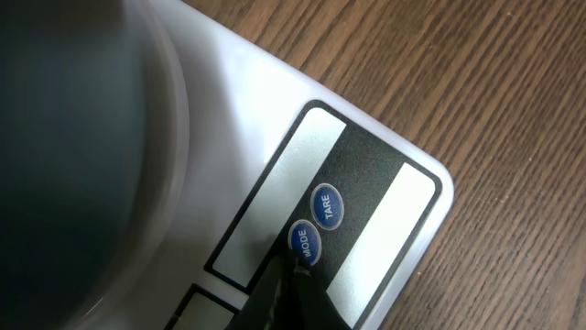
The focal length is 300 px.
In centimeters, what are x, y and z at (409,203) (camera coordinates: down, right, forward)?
(1.3, 4.0, 10.2)

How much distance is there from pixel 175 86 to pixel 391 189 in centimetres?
7.9

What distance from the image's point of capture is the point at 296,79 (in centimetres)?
10.2

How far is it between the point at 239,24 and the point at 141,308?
11.4 centimetres

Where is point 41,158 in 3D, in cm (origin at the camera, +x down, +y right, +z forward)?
(-0.2, -7.6, 8.9)

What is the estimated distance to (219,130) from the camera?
0.324 ft

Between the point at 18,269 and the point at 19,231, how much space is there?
0.037 ft

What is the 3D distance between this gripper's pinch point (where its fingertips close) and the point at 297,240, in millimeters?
10

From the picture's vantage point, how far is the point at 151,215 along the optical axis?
9.3 cm

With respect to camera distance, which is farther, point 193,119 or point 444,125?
point 444,125

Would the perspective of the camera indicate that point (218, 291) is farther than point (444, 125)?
No

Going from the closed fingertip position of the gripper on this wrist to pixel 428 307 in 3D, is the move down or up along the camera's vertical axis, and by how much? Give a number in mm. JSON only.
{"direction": "down", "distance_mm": 21}

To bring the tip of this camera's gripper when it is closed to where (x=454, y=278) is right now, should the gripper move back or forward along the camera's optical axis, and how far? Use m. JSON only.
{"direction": "forward", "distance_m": 0.020}

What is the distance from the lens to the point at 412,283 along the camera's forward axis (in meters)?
0.12

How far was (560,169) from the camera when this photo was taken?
116mm

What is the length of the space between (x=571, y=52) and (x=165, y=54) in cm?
15.5

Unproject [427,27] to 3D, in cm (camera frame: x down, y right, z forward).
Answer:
(-5.7, 5.5, 12.2)

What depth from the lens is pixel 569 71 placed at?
0.12 meters

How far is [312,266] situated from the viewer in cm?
10.1

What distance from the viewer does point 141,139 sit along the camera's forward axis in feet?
0.29

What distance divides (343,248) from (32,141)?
10.3 cm

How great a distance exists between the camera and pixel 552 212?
11.5 cm

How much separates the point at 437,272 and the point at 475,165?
45mm

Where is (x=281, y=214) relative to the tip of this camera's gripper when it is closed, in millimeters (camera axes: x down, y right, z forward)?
(-17, -3, 5)
